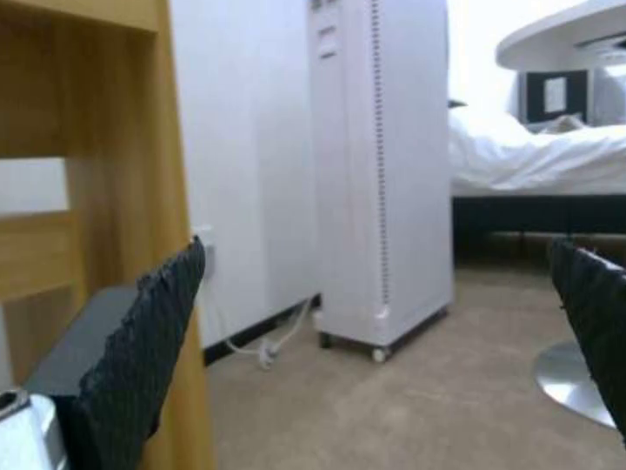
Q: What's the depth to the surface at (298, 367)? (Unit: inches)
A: 55.4 in
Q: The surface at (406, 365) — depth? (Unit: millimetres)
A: 1323 mm
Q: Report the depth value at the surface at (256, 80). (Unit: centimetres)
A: 163.9 cm
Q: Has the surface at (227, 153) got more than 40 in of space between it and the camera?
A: yes
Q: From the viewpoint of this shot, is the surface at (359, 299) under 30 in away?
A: no
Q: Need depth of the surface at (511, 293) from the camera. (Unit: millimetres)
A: 1821 mm
